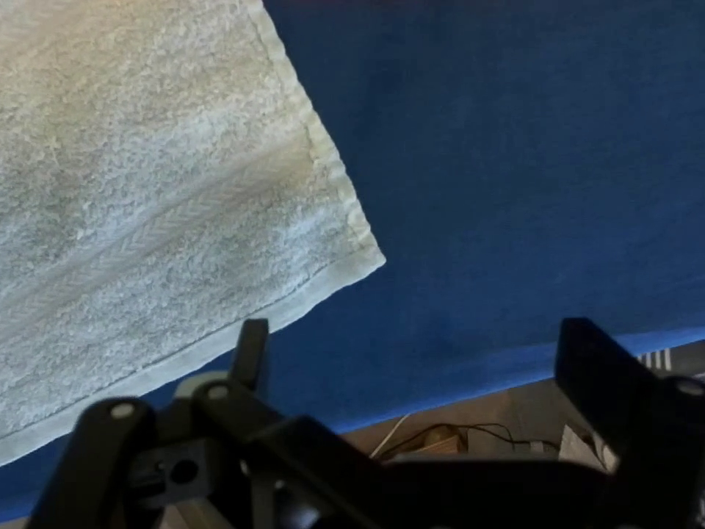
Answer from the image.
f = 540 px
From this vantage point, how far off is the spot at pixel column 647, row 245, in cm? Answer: 25.0 cm
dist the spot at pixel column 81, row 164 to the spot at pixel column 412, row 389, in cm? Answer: 18.9 cm
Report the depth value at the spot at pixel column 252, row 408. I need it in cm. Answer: 10.7 cm
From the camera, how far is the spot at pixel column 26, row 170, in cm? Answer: 21.9 cm
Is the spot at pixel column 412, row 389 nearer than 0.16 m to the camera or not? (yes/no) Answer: No
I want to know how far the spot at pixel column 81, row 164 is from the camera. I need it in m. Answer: 0.220 m
